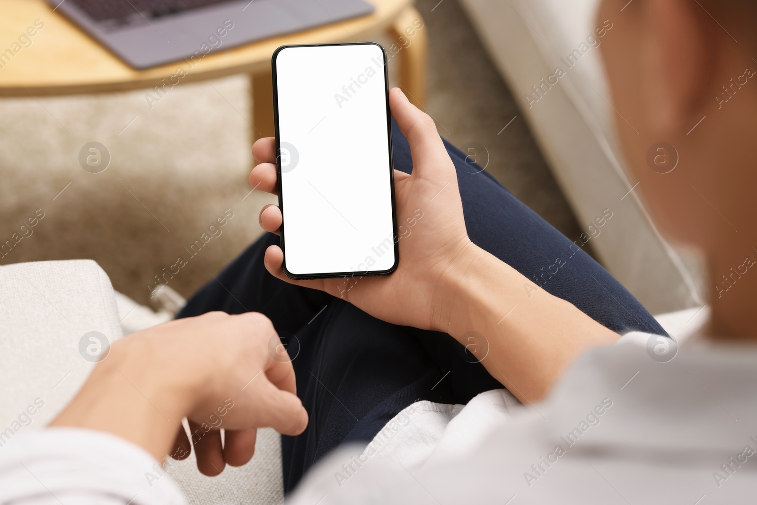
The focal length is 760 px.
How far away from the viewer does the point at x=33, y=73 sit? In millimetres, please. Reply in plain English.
I'd say 580 mm.
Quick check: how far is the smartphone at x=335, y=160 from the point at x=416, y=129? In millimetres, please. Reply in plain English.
My estimate is 54 mm.
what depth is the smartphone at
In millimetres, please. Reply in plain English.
I'd say 473 mm.
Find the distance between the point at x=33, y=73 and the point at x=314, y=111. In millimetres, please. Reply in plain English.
The distance is about 253 mm.
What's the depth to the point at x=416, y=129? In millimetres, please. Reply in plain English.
Looks like 471 mm.
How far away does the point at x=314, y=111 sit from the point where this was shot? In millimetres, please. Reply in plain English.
Roughly 472 mm from the viewpoint.
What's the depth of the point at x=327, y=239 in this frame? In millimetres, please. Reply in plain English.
The point at x=327, y=239 sits about 470 mm away.
